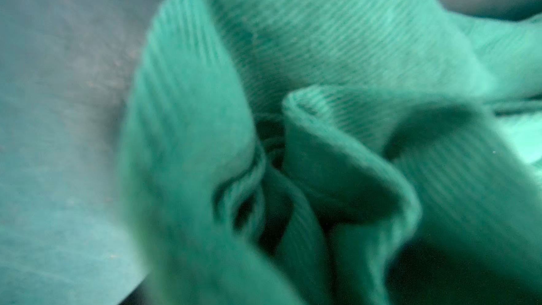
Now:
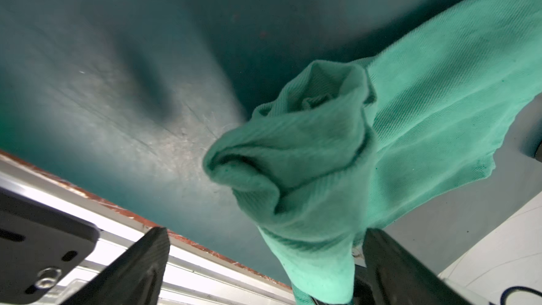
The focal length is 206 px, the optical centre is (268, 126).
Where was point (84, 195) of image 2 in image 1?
out of view
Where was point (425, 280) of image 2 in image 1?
on the gripper
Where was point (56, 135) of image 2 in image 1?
out of view
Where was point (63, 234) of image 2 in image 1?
out of view
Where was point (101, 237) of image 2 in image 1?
out of view
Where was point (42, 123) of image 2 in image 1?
out of view
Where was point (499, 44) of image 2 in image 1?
out of view
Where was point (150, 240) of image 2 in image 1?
on the gripper
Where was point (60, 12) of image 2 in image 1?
out of view
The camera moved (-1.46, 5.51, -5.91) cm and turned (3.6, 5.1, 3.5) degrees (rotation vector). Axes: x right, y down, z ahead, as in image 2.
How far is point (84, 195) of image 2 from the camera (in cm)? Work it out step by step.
Match in image 1: out of view, so can't triangulate
Depth ≈ 13.3 cm
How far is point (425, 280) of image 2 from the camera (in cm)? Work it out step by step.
Match in image 1: it moves with the camera, so can't triangulate
Depth ≈ 6.4 cm
